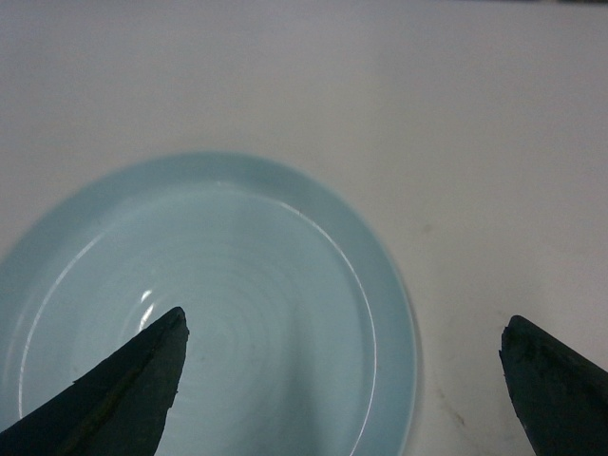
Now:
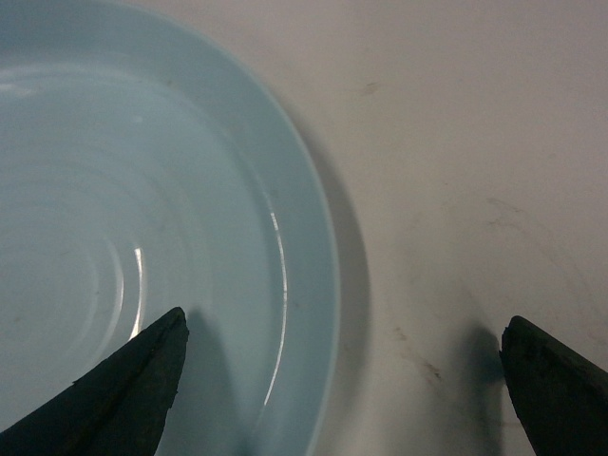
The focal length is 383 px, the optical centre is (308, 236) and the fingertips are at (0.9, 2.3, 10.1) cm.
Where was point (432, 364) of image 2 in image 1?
[460, 414]
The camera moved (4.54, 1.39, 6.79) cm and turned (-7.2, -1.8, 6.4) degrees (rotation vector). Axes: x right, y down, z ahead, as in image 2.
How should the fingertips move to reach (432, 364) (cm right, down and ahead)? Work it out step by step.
Match in image 1: (460, 414)
Lens distortion: small
With the camera's turn undone = (460, 414) rotated by (7.2, 1.8, -6.4) degrees = (483, 343)
Shift in x = 483 - 432 = 51 px
Pixels from centre = 483 - 308 = 175 px
Depth = (focal length · move right - pixels from centre · move ahead) / shift = (383 · 4.54 - 175 · 6.79) / 51 = (1738.82 - 1188.25) / 51 = 550.57 / 51 = 10.8 cm
Right of the camera = (x - centre x) · depth / focal length = (432 - 308) · 10.8 / 383 = 3.5 cm
Down from the camera = (y - centre y) · depth / focal length = (364 - 236) · 10.8 / 383 = 3.6 cm
From the fingertips = (right, down, depth) - fingertips = (3.5, 3.6, 10.8) - (0.9, 2.3, 10.1) = (2.6, 1.3, 0.7) cm
Between the fingers? maybe
